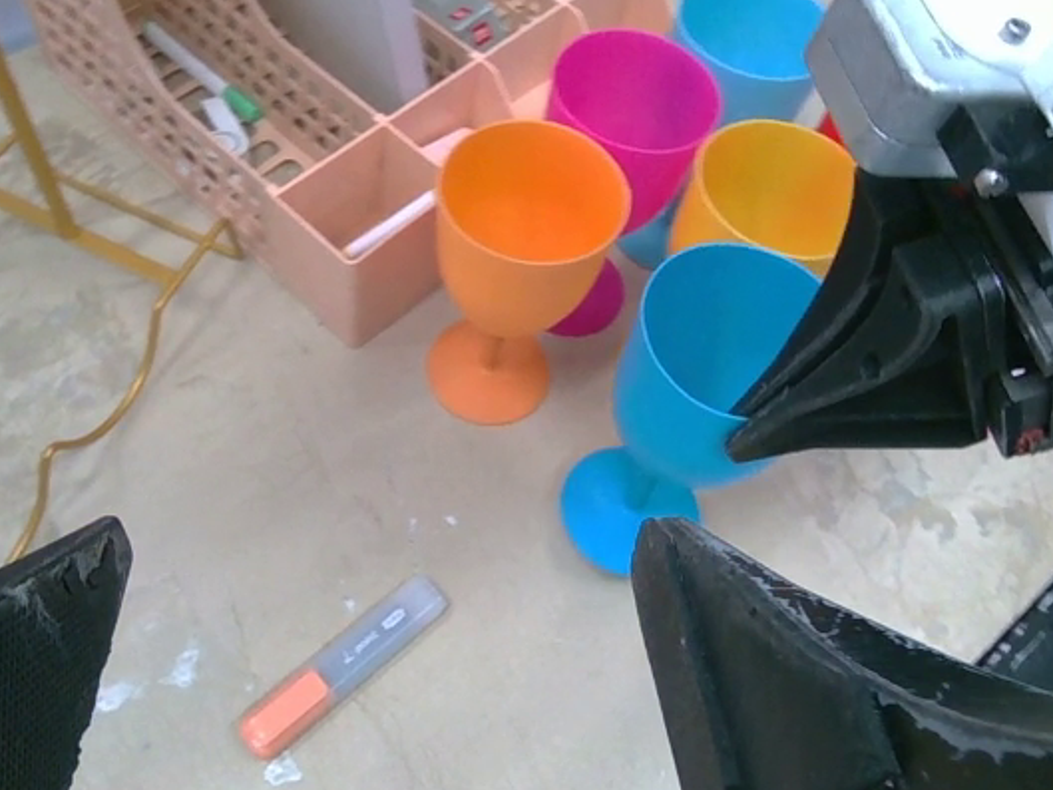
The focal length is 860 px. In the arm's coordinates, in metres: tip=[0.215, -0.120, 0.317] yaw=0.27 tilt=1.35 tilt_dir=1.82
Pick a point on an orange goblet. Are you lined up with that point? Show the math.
Orange goblet: pixel (532, 192)
Going straight down, the gripper lands at: (387, 752)
Offset right in the image ≈ 0.063 m
Offset up in the image ≈ 0.242 m
Image right, in the arm's axes = (cos(yaw), sin(yaw)) = (cos(0.27), sin(0.27)) = (0.964, 0.267)
Image up, in the arm's axes = (-sin(yaw), cos(yaw)) = (-0.267, 0.964)
Move = offset right × image right + offset up × image up = 0.063 × (0.964, 0.267) + 0.242 × (-0.267, 0.964) = (-0.004, 0.250) m
New position = tip + move = (0.215, -0.120) + (-0.004, 0.250) = (0.211, 0.130) m
Distance to move = √((-0.004)² + 0.250²) = 0.250 m
Lined up (within 0.02 m)? 0.250 ≥ 0.02, so no
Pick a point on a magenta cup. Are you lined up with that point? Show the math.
Magenta cup: pixel (637, 94)
Going straight down, the gripper lands at: (387, 752)
Offset right in the image ≈ 0.120 m
Offset up in the image ≈ 0.302 m
Image right, in the arm's axes = (cos(yaw), sin(yaw)) = (cos(0.27), sin(0.27)) = (0.964, 0.267)
Image up, in the arm's axes = (-sin(yaw), cos(yaw)) = (-0.267, 0.964)
Move = offset right × image right + offset up × image up = 0.120 × (0.964, 0.267) + 0.302 × (-0.267, 0.964) = (0.035, 0.323) m
New position = tip + move = (0.215, -0.120) + (0.035, 0.323) = (0.250, 0.203) m
Distance to move = √(0.035² + 0.323²) = 0.325 m
Lined up (within 0.02 m)? 0.325 ≥ 0.02, so no
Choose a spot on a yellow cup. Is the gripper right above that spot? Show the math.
Yellow cup: pixel (767, 197)
Going straight down, the gripper lands at: (387, 752)
Offset right in the image ≈ 0.183 m
Offset up in the image ≈ 0.244 m
Image right, in the arm's axes = (cos(yaw), sin(yaw)) = (cos(0.27), sin(0.27)) = (0.964, 0.267)
Image up, in the arm's axes = (-sin(yaw), cos(yaw)) = (-0.267, 0.964)
Move = offset right × image right + offset up × image up = 0.183 × (0.964, 0.267) + 0.244 × (-0.267, 0.964) = (0.111, 0.284) m
New position = tip + move = (0.215, -0.120) + (0.111, 0.284) = (0.326, 0.164) m
Distance to move = √(0.111² + 0.284²) = 0.305 m
Lined up (within 0.02 m)? 0.305 ≥ 0.02, so no
